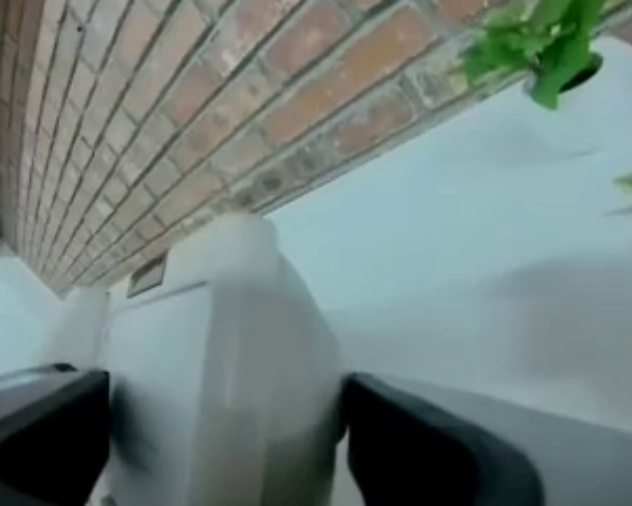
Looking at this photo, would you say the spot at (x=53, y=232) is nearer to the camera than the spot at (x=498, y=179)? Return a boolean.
false
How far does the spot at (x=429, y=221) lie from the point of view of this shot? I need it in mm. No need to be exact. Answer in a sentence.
Relative to the camera, the spot at (x=429, y=221) sits at a depth of 235 mm.
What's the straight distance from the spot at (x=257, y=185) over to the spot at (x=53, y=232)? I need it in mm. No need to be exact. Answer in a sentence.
The direct distance between the spot at (x=257, y=185) and the spot at (x=53, y=232) works out to 961 mm.
